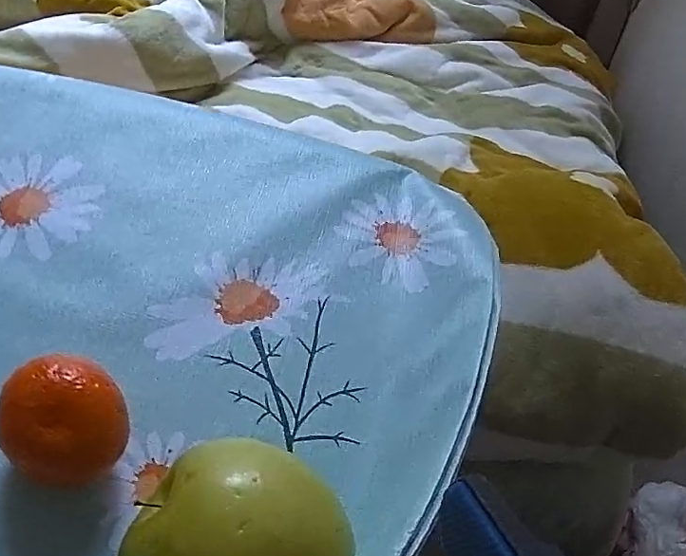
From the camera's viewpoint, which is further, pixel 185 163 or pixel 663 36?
pixel 663 36

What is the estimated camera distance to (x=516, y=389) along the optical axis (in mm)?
375

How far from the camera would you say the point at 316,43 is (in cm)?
71.3

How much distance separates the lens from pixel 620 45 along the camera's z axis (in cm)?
106.2

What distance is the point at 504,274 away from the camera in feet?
1.318

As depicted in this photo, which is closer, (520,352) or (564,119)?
(520,352)

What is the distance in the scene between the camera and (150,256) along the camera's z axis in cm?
20.6

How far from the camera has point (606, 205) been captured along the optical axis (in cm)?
43.3

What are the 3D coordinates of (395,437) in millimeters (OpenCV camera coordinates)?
(17, 49, 177)

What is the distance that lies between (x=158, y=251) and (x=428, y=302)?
0.102 metres

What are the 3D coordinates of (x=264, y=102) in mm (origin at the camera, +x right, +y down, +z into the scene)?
(-76, -184, 588)

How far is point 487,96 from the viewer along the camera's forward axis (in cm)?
69.4

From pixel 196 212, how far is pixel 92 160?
54 millimetres

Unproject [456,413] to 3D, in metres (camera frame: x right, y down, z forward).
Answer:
(0.034, 0.038, 0.165)

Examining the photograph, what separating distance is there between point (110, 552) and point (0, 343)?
80mm

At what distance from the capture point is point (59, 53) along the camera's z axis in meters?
0.461

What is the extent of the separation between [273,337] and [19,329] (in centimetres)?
8.7

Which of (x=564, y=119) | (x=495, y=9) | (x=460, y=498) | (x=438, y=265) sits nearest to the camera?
(x=460, y=498)

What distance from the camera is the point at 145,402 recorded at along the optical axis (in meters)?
0.170

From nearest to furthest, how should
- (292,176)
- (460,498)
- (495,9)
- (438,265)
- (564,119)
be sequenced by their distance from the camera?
(460,498)
(438,265)
(292,176)
(564,119)
(495,9)

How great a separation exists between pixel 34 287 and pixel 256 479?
11.9cm

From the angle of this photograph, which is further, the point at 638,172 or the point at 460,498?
the point at 638,172

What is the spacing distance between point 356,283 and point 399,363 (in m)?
0.038
